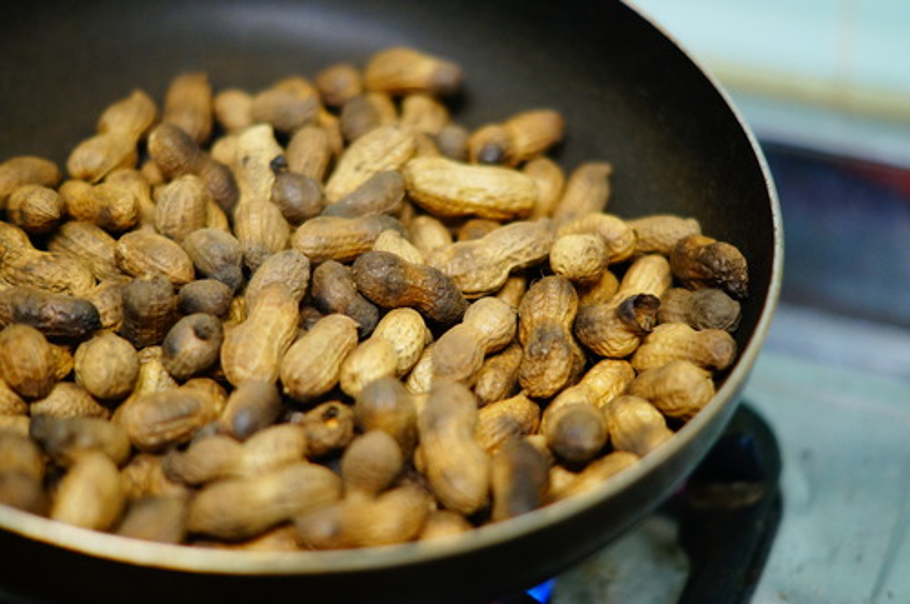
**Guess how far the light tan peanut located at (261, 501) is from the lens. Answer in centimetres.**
approximately 33.7 cm

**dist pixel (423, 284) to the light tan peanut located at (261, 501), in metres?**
approximately 0.087 m

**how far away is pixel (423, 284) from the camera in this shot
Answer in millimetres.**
approximately 398 mm

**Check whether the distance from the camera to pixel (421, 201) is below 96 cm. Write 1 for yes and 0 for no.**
1

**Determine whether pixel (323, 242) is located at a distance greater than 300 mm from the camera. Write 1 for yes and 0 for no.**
1

